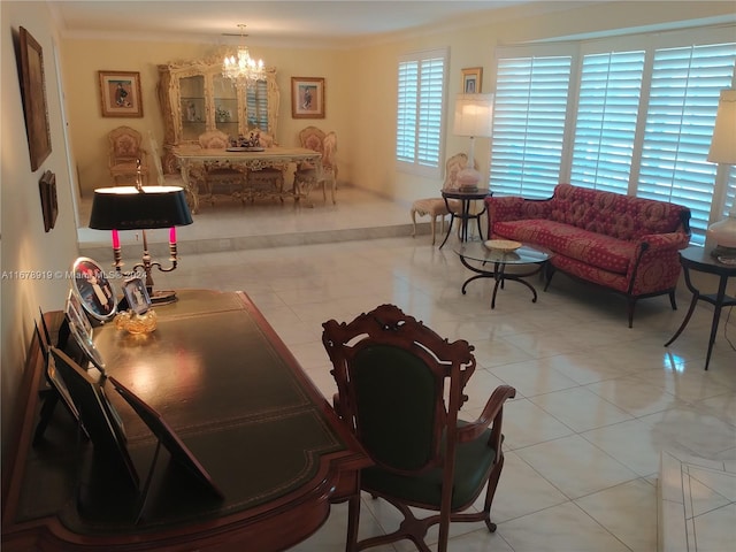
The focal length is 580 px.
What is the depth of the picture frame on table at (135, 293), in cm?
214.8
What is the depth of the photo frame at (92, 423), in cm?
123.7
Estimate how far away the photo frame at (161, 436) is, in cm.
117.8
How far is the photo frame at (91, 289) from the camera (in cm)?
212.5
